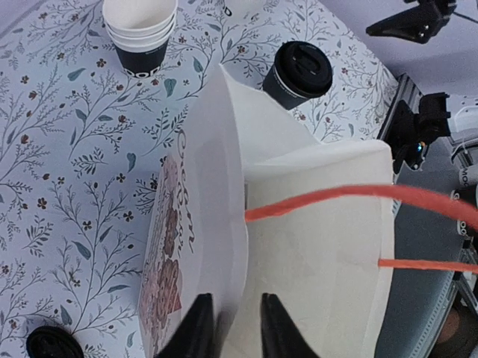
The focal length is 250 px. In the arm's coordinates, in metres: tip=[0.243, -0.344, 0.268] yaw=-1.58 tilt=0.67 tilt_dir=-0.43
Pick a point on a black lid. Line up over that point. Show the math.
Black lid: at (304, 68)
Spot straight below the gripper: (179, 241)
Error right in the image: about 0.138 m
Error up in the image: about 0.220 m
Image right, in the arm's axes = (cos(yaw), sin(yaw)) = (cos(-1.58), sin(-1.58)) = (-0.009, -1.000)
Image up, in the arm's axes = (-sin(yaw), cos(yaw)) = (1.000, -0.009)
Move = error right * image right + error up * image up = 0.138 * (-0.009, -1.000) + 0.220 * (1.000, -0.009) = (0.219, -0.140) m
New position = tip + move = (0.243, -0.344) + (0.219, -0.140) = (0.462, -0.484) m
Distance to move = sqrt(0.219^2 + (-0.140)^2) = 0.260 m
Lined up before moving (within 0.02 m)? 0.260 >= 0.02, so no
